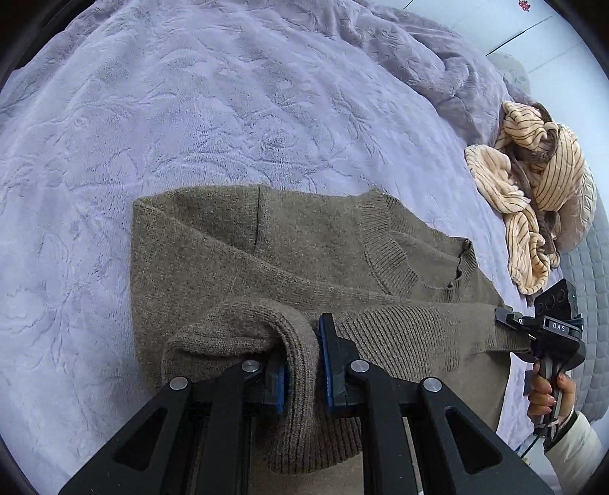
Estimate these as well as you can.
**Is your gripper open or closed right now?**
Your gripper is closed on a fold of the brown garment.

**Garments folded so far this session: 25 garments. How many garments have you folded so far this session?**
You have folded 25 garments so far this session.

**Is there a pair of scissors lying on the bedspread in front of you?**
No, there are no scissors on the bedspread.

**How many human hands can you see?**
You can see one human hand.

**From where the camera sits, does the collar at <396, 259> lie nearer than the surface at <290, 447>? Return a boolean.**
False

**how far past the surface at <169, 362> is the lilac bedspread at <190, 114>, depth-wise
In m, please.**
0.035 m.

